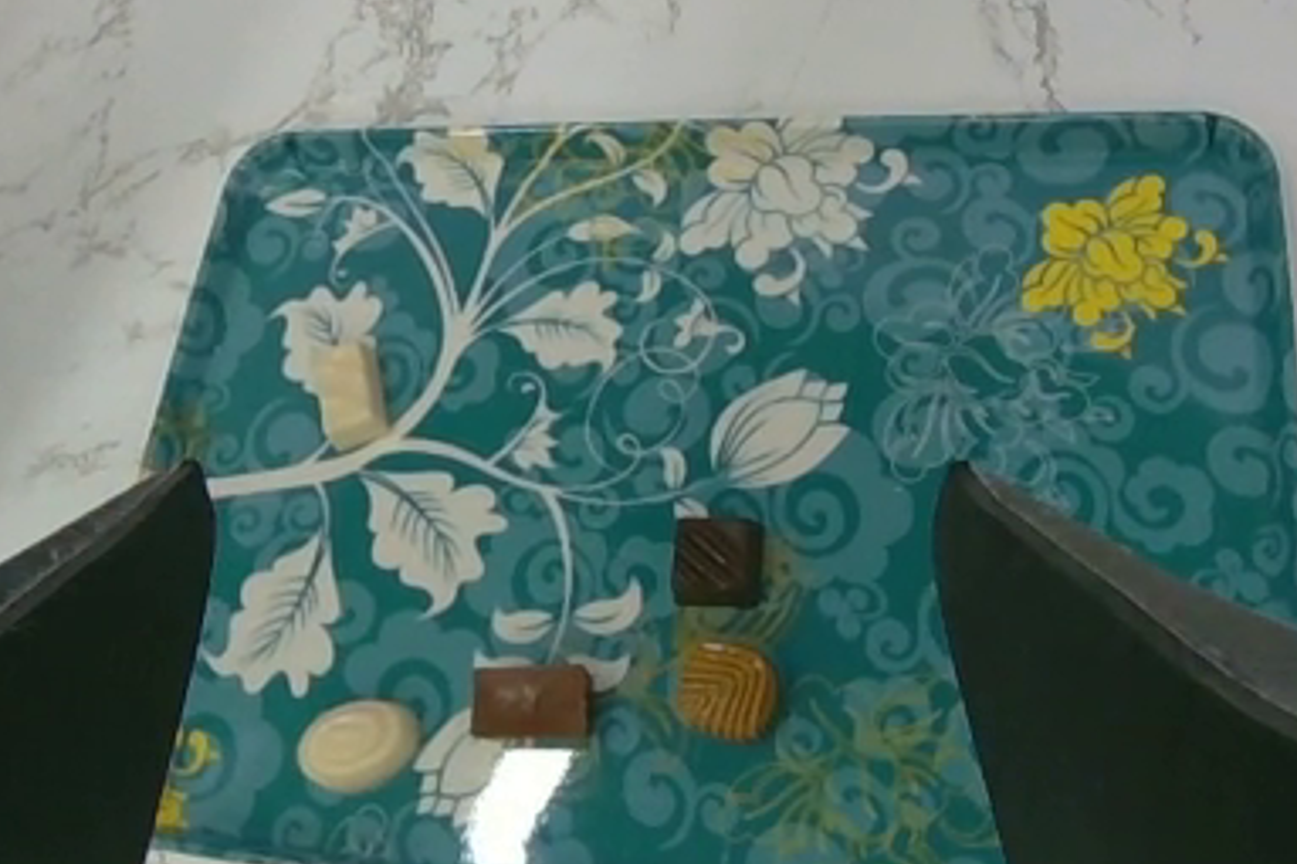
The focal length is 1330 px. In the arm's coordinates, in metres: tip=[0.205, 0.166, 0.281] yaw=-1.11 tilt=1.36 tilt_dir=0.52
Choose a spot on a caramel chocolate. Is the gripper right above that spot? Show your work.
Caramel chocolate: pixel (533, 706)
Going straight down, the gripper lands at: (822, 817)
Error right in the image ~ -0.082 m
Error up in the image ~ 0.033 m
Image right, in the arm's axes = (cos(yaw), sin(yaw)) = (cos(-1.11), sin(-1.11)) = (0.445, -0.896)
Image up, in the arm's axes = (-sin(yaw), cos(yaw)) = (0.896, 0.445)
Move = error right * image right + error up * image up = -0.082 * (0.445, -0.896) + 0.033 * (0.896, 0.445) = (-0.007, 0.088) m
New position = tip + move = (0.205, 0.166) + (-0.007, 0.088) = (0.198, 0.254) m
Length of the move = sqrt((-0.007)**2 + 0.088**2) = 0.088 m
Lined up (within 0.02 m)? 0.088 >= 0.02, so no
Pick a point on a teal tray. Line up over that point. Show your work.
Teal tray: pixel (638, 326)
Going straight down, the gripper lands at: (822, 817)
Error right in the image ~ -0.049 m
Error up in the image ~ 0.163 m
Image right, in the arm's axes = (cos(yaw), sin(yaw)) = (cos(-1.11), sin(-1.11)) = (0.445, -0.896)
Image up, in the arm's axes = (-sin(yaw), cos(yaw)) = (0.896, 0.445)
Move = error right * image right + error up * image up = -0.049 * (0.445, -0.896) + 0.163 * (0.896, 0.445) = (0.124, 0.116) m
New position = tip + move = (0.205, 0.166) + (0.124, 0.116) = (0.329, 0.282) m
Length of the move = sqrt(0.124**2 + 0.116**2) = 0.170 m
Already lined up (within 0.02 m)? 0.170 >= 0.02, so no
